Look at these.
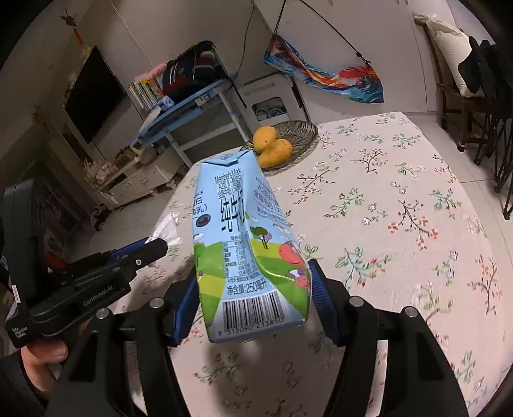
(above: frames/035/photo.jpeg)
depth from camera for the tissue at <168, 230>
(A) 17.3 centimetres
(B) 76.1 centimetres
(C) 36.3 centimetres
A
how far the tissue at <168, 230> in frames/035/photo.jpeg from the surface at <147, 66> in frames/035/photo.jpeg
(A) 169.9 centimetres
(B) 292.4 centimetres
A
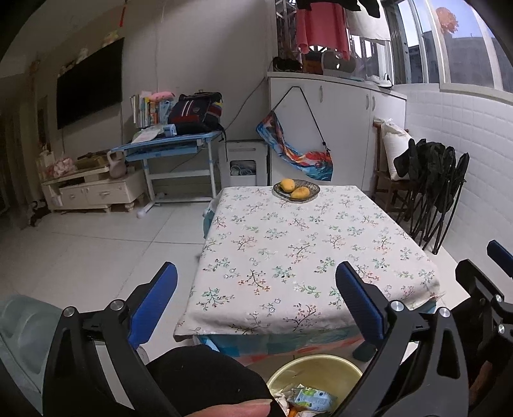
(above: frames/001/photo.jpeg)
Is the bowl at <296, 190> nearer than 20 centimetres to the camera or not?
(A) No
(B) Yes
A
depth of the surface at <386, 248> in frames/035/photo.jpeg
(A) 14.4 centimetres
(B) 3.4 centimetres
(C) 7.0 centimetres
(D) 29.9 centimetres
A
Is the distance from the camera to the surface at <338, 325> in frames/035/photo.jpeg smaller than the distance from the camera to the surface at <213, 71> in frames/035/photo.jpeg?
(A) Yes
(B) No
A
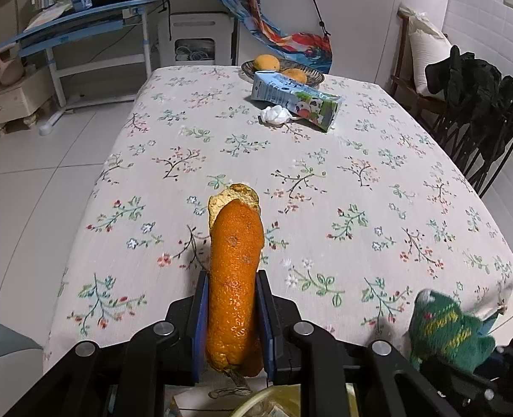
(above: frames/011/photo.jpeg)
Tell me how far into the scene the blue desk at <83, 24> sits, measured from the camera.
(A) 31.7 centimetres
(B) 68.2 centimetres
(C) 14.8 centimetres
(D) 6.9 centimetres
B
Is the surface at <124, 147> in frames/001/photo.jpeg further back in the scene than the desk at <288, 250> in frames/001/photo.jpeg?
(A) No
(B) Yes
B
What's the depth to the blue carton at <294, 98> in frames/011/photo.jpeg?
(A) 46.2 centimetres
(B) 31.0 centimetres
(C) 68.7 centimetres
B
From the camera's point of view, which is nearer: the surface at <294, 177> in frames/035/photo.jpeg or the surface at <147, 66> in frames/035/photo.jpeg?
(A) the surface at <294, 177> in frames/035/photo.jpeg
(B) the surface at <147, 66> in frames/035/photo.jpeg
A
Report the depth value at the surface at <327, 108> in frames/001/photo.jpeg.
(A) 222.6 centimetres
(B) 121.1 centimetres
B
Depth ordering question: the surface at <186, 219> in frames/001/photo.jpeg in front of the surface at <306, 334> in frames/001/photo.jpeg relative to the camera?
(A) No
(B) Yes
A
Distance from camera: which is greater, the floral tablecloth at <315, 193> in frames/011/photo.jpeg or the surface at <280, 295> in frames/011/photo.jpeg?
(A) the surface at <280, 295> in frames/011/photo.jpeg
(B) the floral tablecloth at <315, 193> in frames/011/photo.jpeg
B
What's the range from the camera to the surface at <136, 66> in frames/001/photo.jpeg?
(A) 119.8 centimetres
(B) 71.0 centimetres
A
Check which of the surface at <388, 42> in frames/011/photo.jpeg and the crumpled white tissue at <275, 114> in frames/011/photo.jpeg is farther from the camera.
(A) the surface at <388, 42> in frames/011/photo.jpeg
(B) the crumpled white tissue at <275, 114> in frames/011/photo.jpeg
A
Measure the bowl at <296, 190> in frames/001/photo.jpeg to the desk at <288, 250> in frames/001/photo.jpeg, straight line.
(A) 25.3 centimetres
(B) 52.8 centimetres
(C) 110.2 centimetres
A
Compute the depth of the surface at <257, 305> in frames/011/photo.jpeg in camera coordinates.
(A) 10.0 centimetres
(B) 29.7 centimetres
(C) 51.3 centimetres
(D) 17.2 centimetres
A
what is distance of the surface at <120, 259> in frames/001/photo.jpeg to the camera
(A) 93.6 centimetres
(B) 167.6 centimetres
A
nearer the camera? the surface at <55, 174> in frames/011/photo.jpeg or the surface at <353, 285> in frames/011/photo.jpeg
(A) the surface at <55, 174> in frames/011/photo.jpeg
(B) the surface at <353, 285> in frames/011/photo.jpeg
B
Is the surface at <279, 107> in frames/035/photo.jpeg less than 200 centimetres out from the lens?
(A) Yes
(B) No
A
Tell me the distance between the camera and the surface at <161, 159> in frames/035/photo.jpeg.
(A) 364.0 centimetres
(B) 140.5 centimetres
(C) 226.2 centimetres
B
